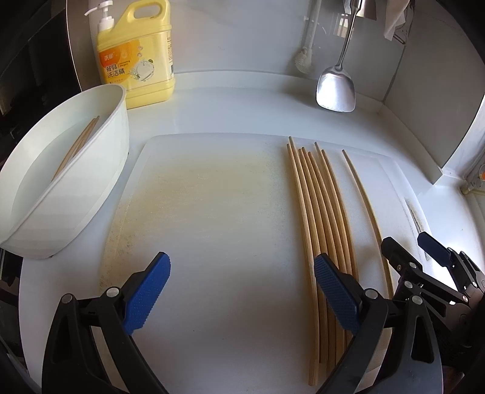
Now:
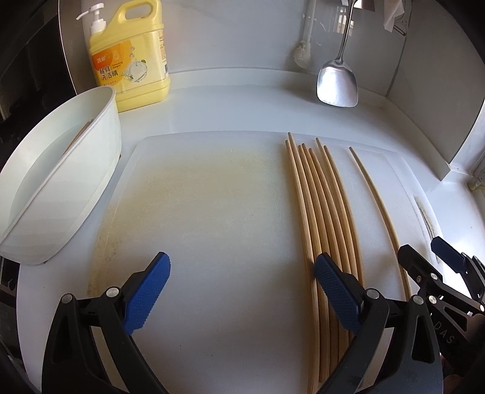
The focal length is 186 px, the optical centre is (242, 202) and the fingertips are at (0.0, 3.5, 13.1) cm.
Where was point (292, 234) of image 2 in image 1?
[293, 234]
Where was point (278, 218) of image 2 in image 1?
[280, 218]
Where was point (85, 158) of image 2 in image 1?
[98, 155]
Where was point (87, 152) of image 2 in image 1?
[101, 149]
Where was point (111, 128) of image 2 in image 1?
[122, 127]
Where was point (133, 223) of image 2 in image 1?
[146, 219]
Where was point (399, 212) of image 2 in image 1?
[391, 214]
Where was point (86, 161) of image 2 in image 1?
[99, 159]
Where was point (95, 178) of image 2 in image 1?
[106, 175]
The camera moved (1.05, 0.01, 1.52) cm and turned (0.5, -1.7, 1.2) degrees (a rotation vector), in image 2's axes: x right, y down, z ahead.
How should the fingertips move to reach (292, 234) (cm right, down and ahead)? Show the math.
Match in image 1: (293, 234)
Lens distortion: small
Without the rotation = (293, 234) rotated by (-0.5, 1.7, -1.2) degrees = (300, 235)
Shift in x = 300 - 292 = 8 px, too small to triangulate
Depth ≈ 13.6 cm
Right of the camera ≈ 3.8 cm
Down from the camera ≈ 2.4 cm
Offset = (right, down, depth) - fingertips = (3.8, 2.4, 13.6) - (0.0, 3.5, 13.1) = (3.8, -1.1, 0.5) cm
Between the fingers? maybe
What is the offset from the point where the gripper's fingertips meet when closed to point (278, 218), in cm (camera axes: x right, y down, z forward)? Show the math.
Match in image 1: (280, 218)
Lens distortion: small
Without the rotation = (280, 218) rotated by (-0.5, 1.7, -1.2) degrees = (286, 219)
Shift in x = 286 - 278 = 8 px, too small to triangulate
Depth ≈ 14.3 cm
Right of the camera = (x - centre x) · depth / focal length = (278 - 242) · 14.3 / 186 = 2.8 cm
Down from the camera = (y - centre y) · depth / focal length = (218 - 202) · 14.3 / 186 = 1.2 cm
Offset = (right, down, depth) - fingertips = (2.8, 1.2, 14.3) - (0.0, 3.5, 13.1) = (2.8, -2.3, 1.2) cm
Between the fingers? no
